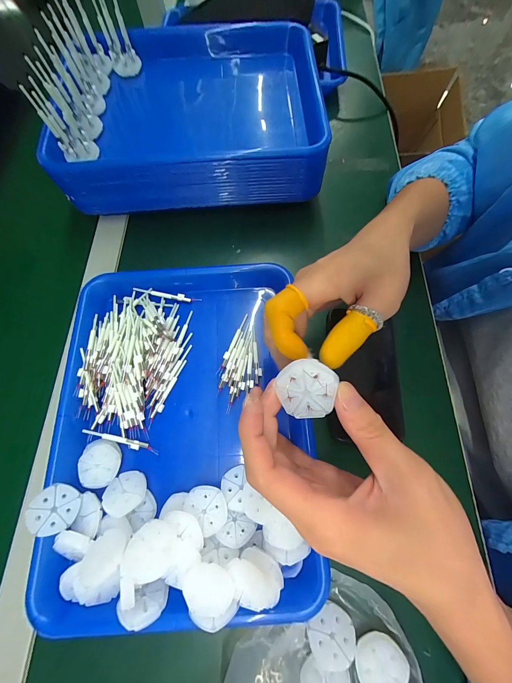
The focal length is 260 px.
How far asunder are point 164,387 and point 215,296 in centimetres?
12.4

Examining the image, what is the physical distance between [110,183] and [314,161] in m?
0.24

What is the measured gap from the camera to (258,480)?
0.14 metres

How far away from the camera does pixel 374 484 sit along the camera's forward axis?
151 millimetres

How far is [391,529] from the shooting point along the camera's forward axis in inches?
5.25

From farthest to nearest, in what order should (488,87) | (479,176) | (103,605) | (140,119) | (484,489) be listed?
1. (488,87)
2. (140,119)
3. (484,489)
4. (479,176)
5. (103,605)

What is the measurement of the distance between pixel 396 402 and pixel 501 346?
19.6cm

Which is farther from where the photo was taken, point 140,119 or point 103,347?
point 140,119

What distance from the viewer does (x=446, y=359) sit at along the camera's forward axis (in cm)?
37.8

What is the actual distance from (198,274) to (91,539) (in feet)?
0.91

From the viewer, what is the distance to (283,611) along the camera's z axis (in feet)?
0.69

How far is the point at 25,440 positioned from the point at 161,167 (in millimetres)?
935

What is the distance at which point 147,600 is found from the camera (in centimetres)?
21.3

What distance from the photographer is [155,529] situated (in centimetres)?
21.4

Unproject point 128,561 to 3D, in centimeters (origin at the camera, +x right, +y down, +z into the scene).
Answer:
(-9.7, 16.8, 20.1)

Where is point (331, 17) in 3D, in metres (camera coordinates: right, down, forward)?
(0.152, -0.654, 0.533)

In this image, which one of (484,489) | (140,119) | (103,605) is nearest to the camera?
(103,605)

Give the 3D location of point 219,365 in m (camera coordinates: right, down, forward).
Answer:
(-0.041, 0.026, 0.297)

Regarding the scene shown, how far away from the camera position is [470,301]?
28.3cm

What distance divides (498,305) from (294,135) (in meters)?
0.31

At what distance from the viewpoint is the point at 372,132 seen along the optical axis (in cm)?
42.3

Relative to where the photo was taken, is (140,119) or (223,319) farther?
(140,119)

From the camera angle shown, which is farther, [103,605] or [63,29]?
[63,29]
